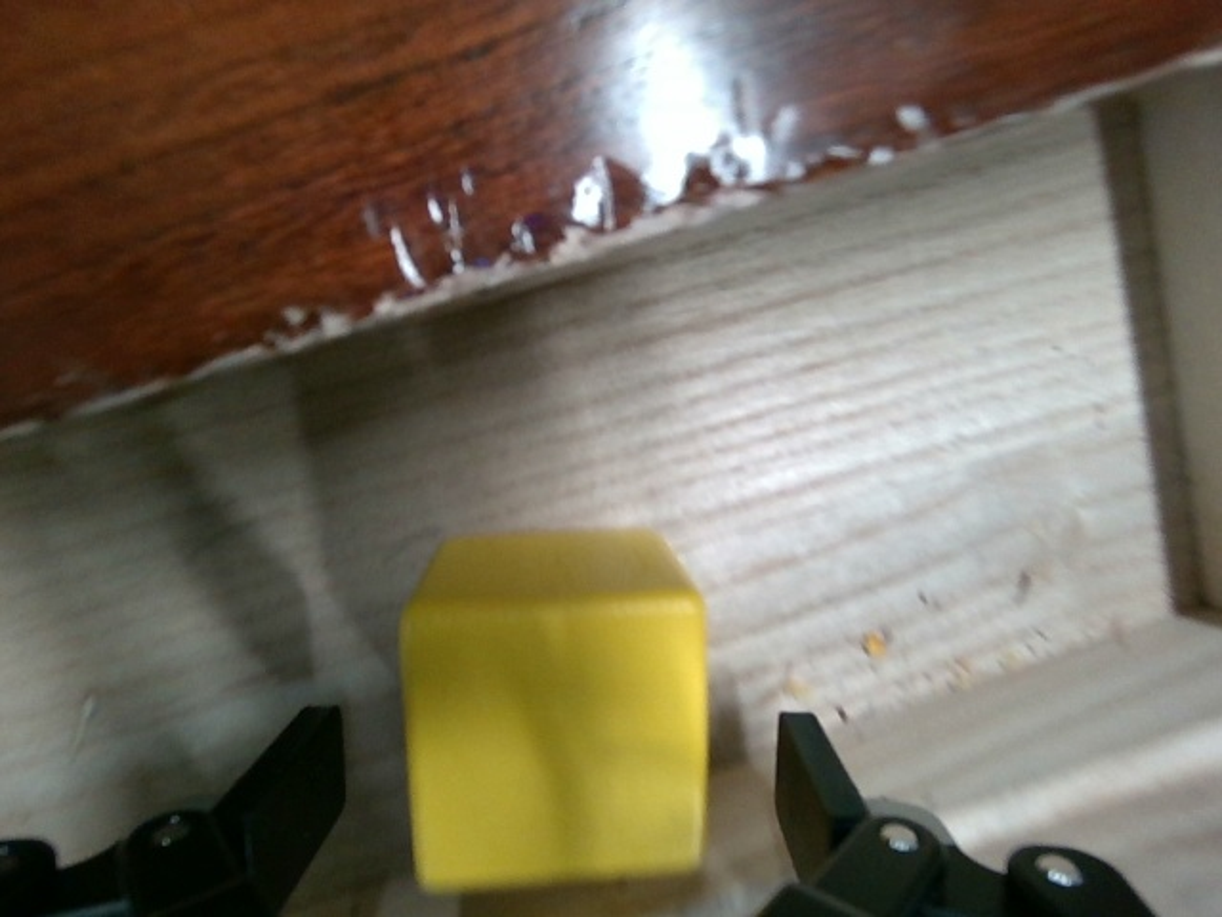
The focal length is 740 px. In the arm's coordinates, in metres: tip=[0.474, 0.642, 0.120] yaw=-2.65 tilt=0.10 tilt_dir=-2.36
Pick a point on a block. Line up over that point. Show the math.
Block: pixel (556, 705)
Going straight down, the gripper lands at: (567, 730)
Offset right in the picture ~ -0.003 m
Offset up in the picture ~ 0.024 m
Picture right, in the arm's axes = (cos(yaw), sin(yaw)) = (cos(-2.65), sin(-2.65)) = (-0.882, -0.472)
Picture up, in the arm's axes = (-sin(yaw), cos(yaw)) = (0.472, -0.882)
Move = offset right * picture right + offset up * picture up = -0.003 * (-0.882, -0.472) + 0.024 * (0.472, -0.882) = (0.014, -0.020) m
Goal = tip + move = (0.474, 0.642) + (0.014, -0.020) = (0.488, 0.622) m
Length of the move = sqrt(0.014**2 + (-0.020)**2) = 0.024 m
Lined up before moving (within 0.02 m)? 0.024 >= 0.02, so no
